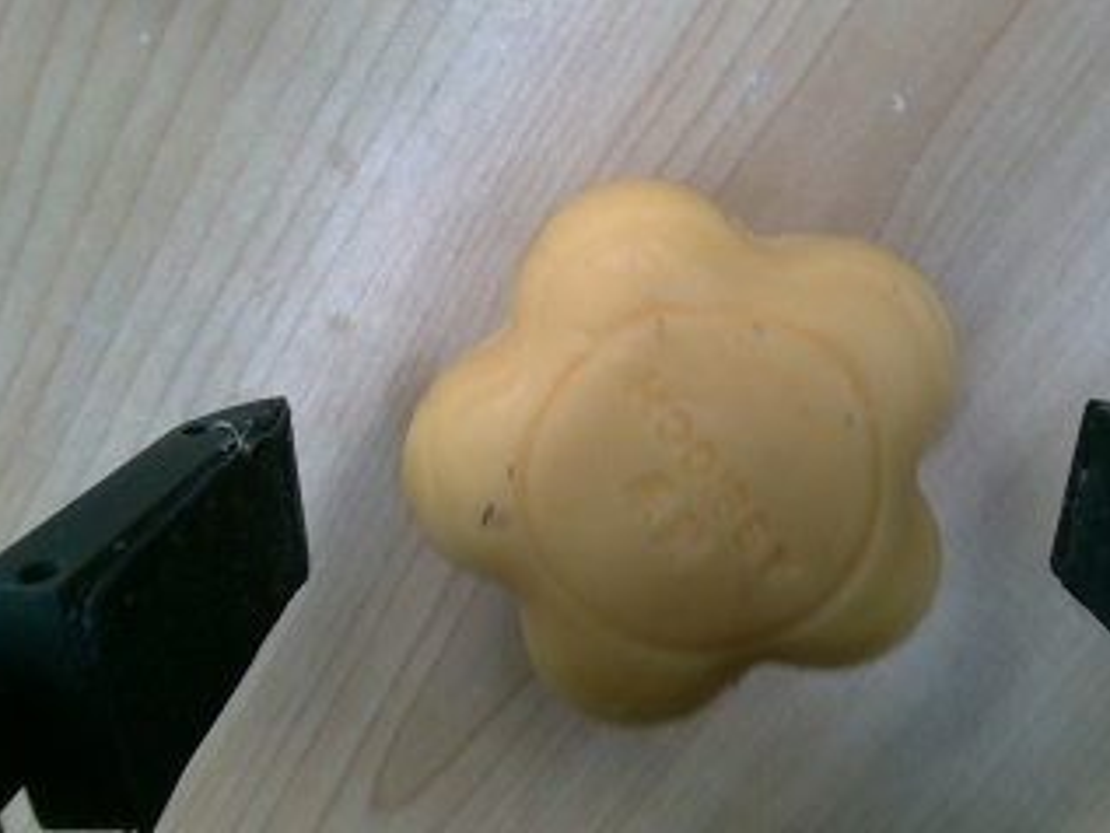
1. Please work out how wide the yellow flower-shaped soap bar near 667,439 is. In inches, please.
2.5 in
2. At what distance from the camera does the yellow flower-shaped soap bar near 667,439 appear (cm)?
7.9 cm
